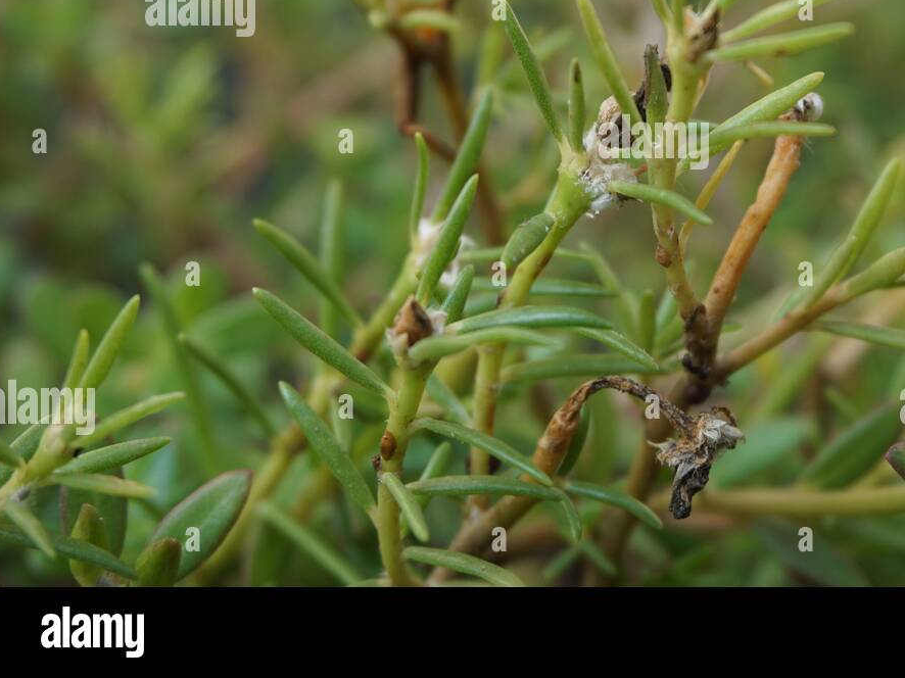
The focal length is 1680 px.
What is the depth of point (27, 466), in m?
0.144
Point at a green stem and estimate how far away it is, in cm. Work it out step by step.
Position in the image: (517, 293)
Edge pixels: (469, 469), (575, 160)
Apparent size = √((575 - 469)² + (469 - 160)²) = 327 px
Actual size ≈ 2.8 cm
Distance from the camera = focal length × actual size / apparent size = 1680 × 2.8 / 327 = 14.4 cm
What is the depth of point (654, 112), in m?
0.139
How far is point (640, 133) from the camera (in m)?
0.141
